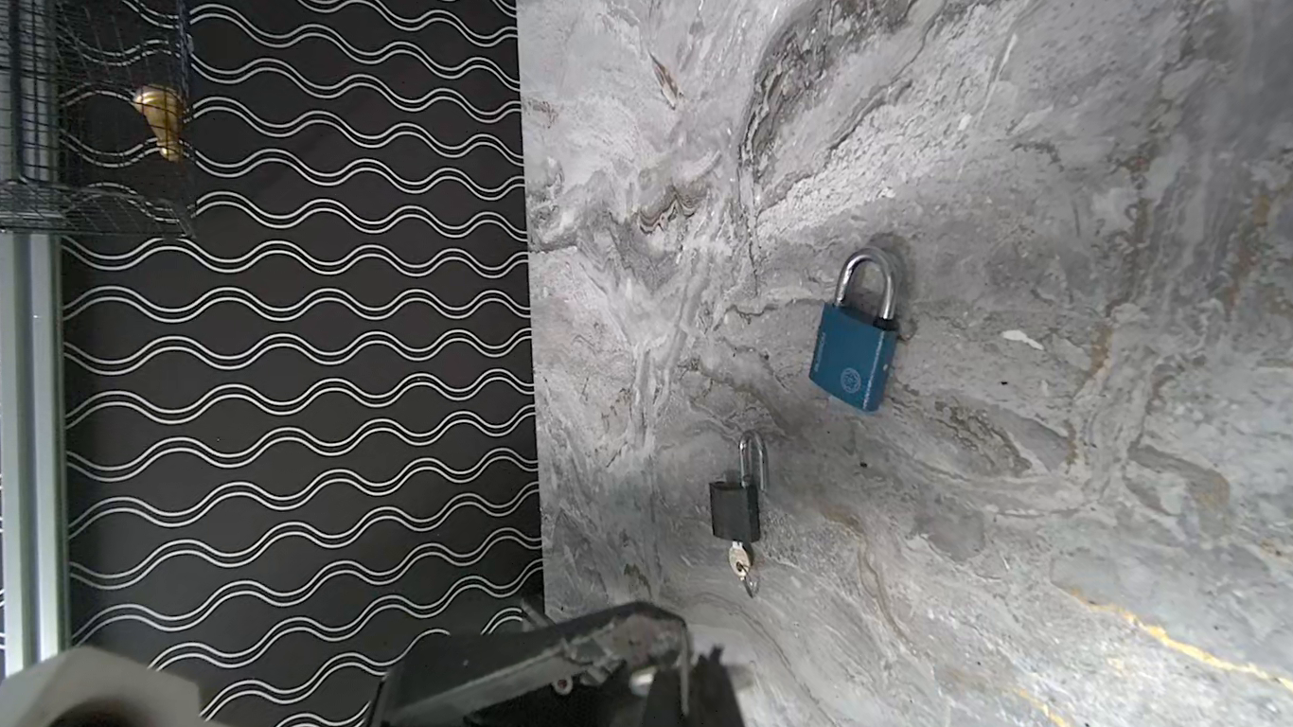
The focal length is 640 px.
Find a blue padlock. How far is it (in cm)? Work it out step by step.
Position in the image: (851, 360)
Endpoints: (821, 318), (897, 336)
Size in the image = √((897 − 821)² + (336 − 318)²) = 78 px
Actual size ≈ 3.4 cm
Depth = focal length × actual size / size in the image = 640 × 3.4 / 78 = 27.9 cm
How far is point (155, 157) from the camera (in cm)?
54.9
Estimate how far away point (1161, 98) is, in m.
0.185
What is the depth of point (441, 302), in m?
0.675
